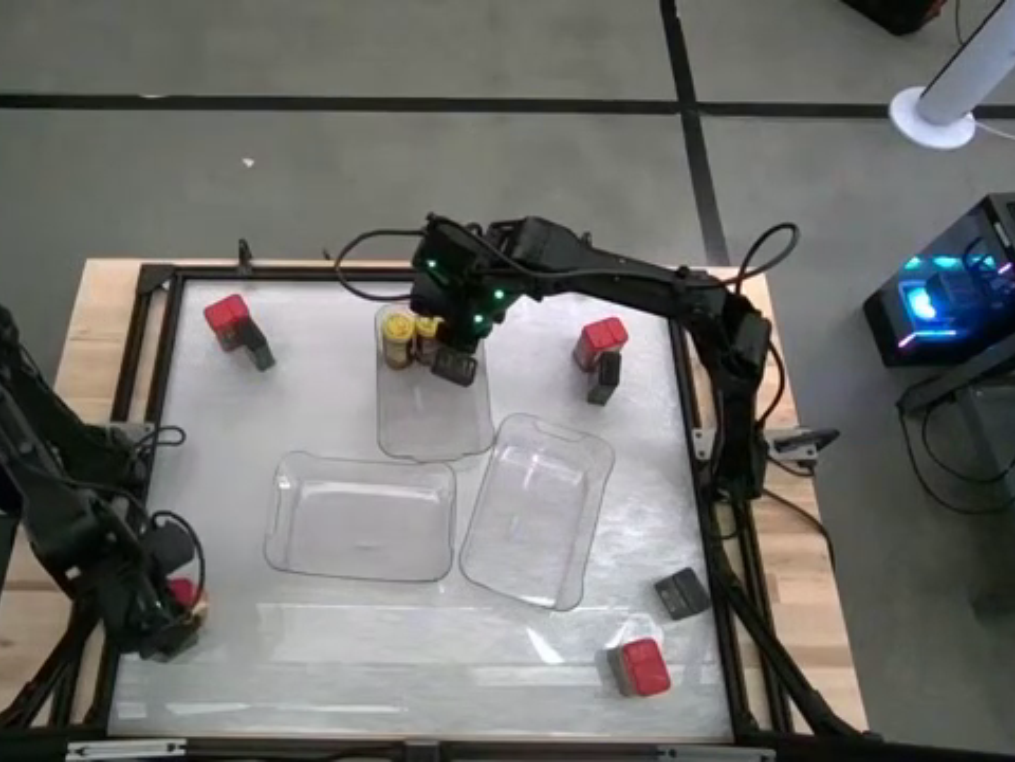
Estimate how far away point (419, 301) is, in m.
0.815
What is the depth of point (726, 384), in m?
0.728
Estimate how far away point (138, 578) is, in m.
0.703
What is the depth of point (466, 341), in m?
0.868
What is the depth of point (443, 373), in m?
0.826
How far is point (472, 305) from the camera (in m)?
0.809
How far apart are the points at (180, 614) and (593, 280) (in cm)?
59.6
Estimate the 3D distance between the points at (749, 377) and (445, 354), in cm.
33.6
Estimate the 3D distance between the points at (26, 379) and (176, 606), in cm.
31.5
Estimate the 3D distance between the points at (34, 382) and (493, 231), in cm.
55.9
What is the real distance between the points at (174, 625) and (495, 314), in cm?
52.2
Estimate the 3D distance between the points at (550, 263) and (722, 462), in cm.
41.7
